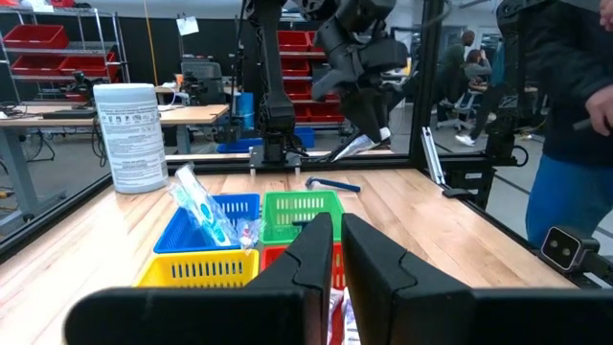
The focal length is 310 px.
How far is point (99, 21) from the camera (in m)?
3.553
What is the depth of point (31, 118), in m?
1.820
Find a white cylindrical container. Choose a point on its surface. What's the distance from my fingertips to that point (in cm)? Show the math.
Where the fingertips would meet: at (337, 230), depth ≈ 11.0 cm
White cylindrical container: at (126, 101), depth ≈ 57.4 cm
Forward = object depth - fingertip depth = 57.4 - 11.0 = 46.4 cm
Right of the fingertips ≈ -35.0 cm
Down from the fingertips ≈ -15.9 cm
Straight-line distance = √(forward² + right² + down²) = √(46.4² + (-35.0)² + (-15.9)²) = 60.3 cm
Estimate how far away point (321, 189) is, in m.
0.656
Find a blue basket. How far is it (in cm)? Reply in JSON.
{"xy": [182, 239], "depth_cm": 38.9}
